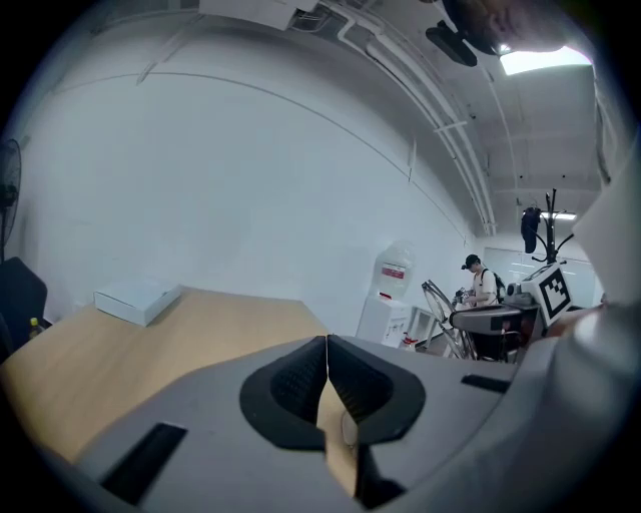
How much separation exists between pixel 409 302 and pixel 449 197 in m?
1.981

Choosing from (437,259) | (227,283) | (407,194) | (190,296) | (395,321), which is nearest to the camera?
(190,296)

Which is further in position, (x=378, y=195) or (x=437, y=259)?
(x=437, y=259)

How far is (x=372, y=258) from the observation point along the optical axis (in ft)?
4.198

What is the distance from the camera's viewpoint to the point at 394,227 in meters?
1.381

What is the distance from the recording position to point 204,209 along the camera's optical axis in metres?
0.689

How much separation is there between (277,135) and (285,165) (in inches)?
8.86

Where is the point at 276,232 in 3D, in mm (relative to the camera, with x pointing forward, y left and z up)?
(894, 278, 149)

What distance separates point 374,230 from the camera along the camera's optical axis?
1258mm

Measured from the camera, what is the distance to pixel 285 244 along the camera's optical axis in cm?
92.7

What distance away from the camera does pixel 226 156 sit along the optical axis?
69.7 cm

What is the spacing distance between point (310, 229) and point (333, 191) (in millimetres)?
331

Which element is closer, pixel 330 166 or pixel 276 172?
pixel 276 172

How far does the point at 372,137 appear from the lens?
116.2cm

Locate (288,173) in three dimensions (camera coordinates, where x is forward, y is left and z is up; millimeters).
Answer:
(881, 214, 534)

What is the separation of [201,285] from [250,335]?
501mm

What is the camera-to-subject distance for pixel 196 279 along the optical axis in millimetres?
703

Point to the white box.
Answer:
(138, 298)
